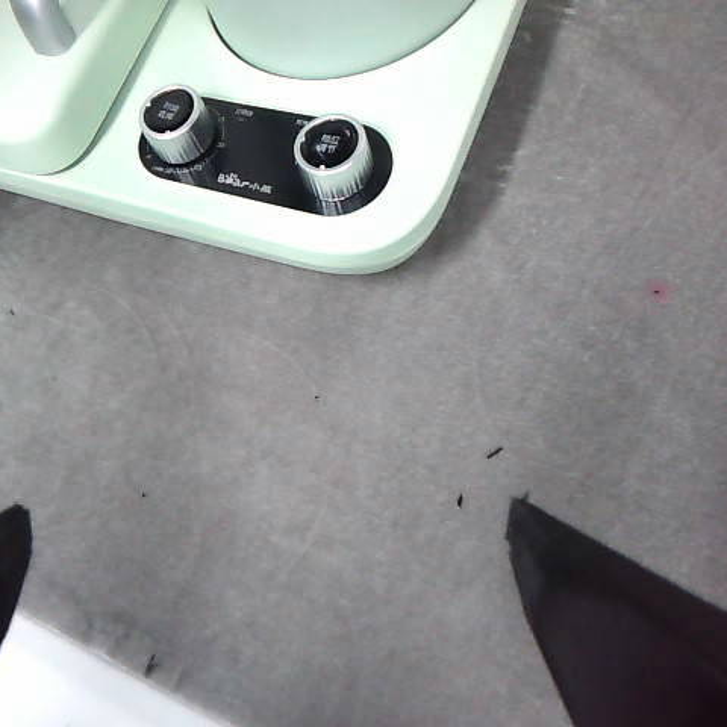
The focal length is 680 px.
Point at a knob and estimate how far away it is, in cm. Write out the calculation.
Location: (174, 120)
Edges: (155, 92), (199, 156)
Size in pixels = √((199 − 155)² + (156 − 92)²) = 78 px
Real size ≈ 3.8 cm
Distance from the camera = focal length × real size ÷ size in pixels = 680 × 3.8 ÷ 78 = 33.1 cm
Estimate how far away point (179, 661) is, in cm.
31.5
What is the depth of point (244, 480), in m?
0.337
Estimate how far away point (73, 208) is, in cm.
38.9
